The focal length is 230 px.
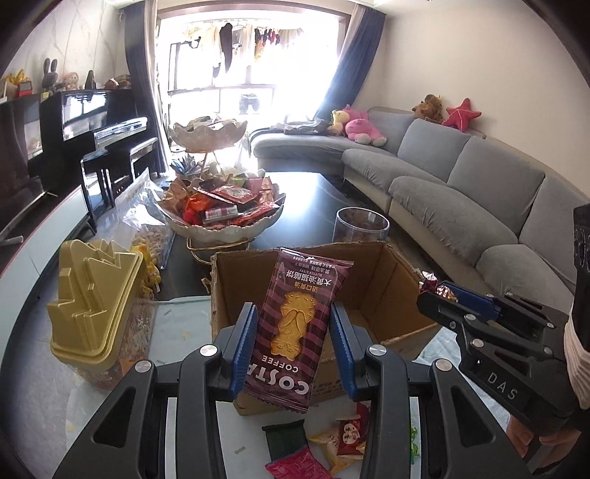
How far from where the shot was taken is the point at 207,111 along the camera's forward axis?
3169 millimetres

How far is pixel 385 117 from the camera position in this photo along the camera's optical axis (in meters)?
2.002

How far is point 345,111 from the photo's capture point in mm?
2172

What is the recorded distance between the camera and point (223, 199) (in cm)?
44.6

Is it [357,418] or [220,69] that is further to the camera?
[220,69]

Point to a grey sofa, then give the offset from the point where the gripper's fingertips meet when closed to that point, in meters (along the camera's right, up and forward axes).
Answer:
[479, 192], offset (1.231, 0.415, 0.939)

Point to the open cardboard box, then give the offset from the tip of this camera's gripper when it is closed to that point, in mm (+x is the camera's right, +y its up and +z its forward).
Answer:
(383, 294), offset (136, -31, 180)

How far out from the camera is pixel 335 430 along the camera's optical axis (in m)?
0.200

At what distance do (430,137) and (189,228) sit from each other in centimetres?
194.3

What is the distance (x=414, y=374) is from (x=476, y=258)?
0.955m

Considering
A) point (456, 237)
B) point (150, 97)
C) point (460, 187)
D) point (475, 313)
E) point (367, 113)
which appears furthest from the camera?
point (367, 113)

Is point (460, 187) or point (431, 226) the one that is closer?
point (431, 226)

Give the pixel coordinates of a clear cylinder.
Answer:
(361, 228)

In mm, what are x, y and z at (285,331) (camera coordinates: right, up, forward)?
(-3, -44, 119)

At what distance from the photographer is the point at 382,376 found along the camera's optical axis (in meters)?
0.065

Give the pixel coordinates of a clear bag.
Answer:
(147,210)

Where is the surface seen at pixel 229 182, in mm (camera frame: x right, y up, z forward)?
(-158, 172, 546)

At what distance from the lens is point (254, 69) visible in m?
2.837

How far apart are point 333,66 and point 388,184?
76.05 inches

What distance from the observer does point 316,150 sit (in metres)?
1.727

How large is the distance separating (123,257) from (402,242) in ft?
4.695

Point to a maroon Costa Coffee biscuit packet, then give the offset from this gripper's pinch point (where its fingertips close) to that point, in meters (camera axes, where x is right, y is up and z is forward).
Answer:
[295, 327], offset (0.002, -0.008, -0.012)
